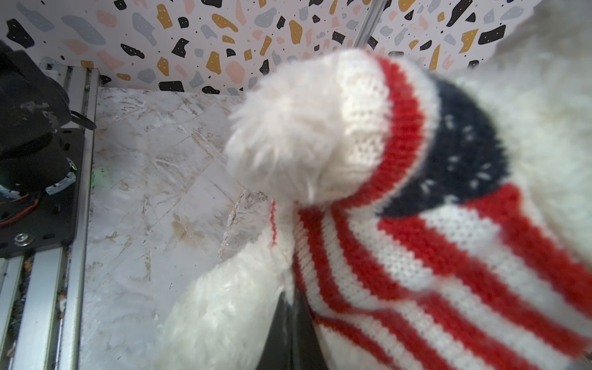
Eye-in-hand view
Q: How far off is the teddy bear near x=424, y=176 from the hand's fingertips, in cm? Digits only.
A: 7.6
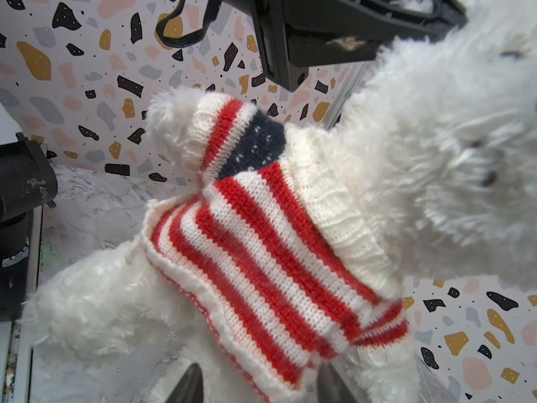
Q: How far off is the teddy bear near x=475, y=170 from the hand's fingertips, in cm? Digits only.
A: 9.6
